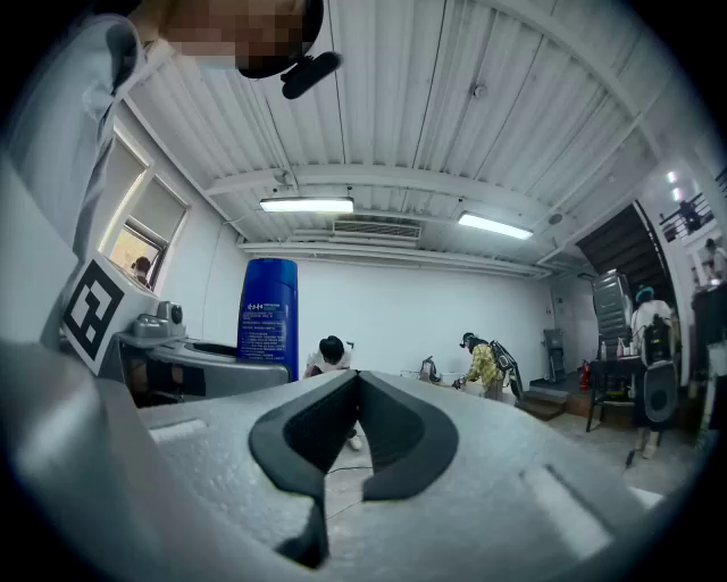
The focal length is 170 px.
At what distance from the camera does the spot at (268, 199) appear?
Looks like 5.8 feet.
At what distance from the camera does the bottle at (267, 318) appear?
Looks like 0.4 feet.
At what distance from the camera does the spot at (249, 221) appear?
Looks like 8.5 feet.
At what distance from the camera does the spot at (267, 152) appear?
Looks like 4.7 feet.
